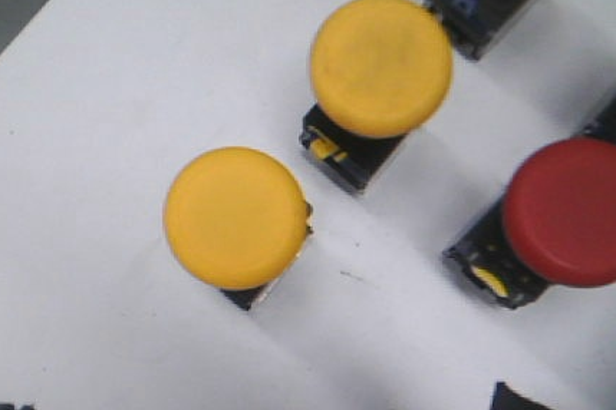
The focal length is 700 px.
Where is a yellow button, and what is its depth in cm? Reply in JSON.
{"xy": [382, 52], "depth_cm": 18.4}
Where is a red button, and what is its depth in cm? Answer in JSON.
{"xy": [580, 207], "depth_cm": 17.8}
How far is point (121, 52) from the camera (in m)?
0.265
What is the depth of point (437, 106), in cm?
18.5
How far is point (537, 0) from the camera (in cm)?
25.7
